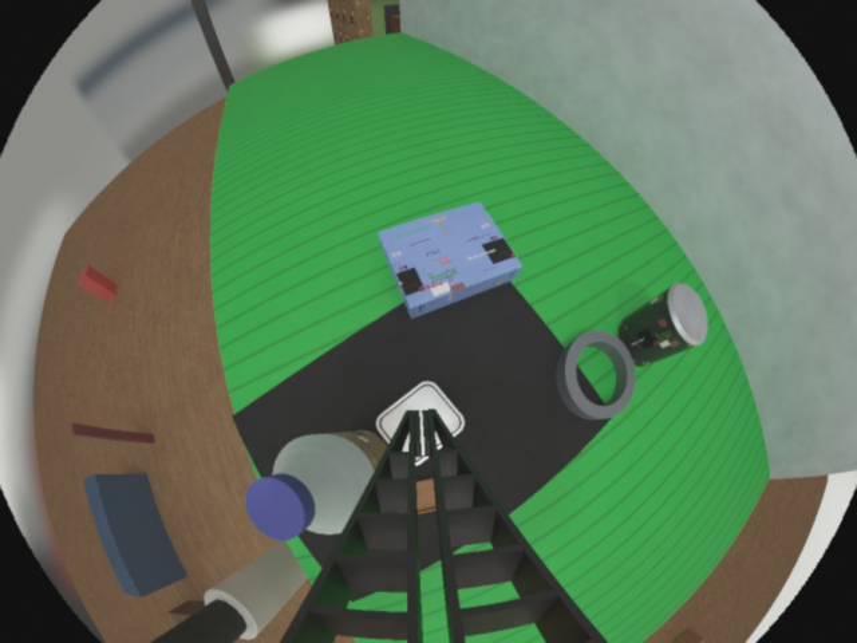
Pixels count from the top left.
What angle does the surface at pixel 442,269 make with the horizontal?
0 degrees.
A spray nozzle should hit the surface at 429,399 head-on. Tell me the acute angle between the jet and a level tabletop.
89 degrees.
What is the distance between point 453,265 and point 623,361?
23.6cm.
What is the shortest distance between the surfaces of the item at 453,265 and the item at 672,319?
15.7cm.
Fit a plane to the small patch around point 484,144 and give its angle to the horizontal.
0 degrees.
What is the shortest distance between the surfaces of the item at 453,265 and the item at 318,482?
13.3cm.
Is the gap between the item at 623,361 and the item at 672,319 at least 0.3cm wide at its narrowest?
Yep.
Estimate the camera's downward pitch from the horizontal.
70 degrees.
